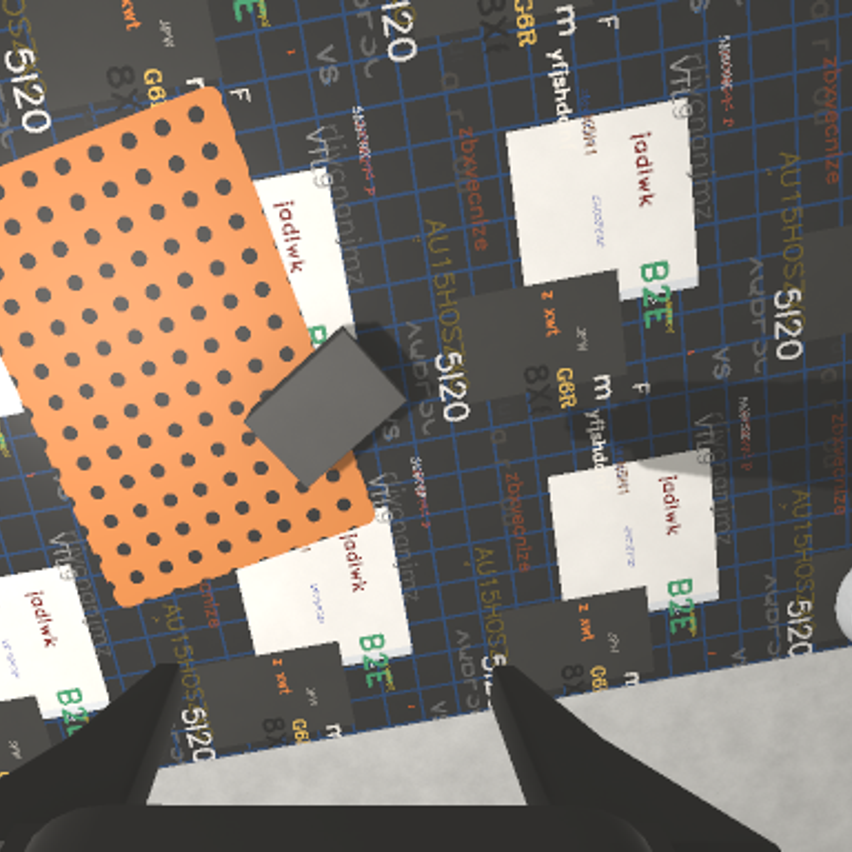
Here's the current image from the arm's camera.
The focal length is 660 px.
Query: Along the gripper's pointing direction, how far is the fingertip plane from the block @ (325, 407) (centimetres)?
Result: Looks like 28.6 cm.
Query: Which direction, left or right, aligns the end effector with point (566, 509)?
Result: Right!
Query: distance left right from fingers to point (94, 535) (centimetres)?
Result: Best guess: 18.1 cm to the left.
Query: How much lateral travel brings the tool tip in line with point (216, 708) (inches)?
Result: About 3.8 in to the left.
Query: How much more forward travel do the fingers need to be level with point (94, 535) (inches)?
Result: About 13.2 in, forward only.
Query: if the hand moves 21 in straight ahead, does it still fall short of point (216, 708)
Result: no
